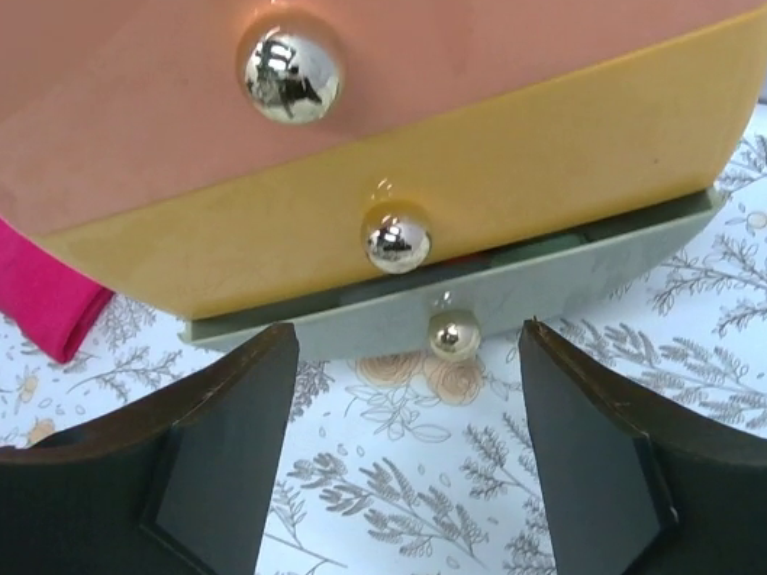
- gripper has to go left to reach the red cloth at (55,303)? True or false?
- True.
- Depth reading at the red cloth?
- Roughly 37.8 cm.
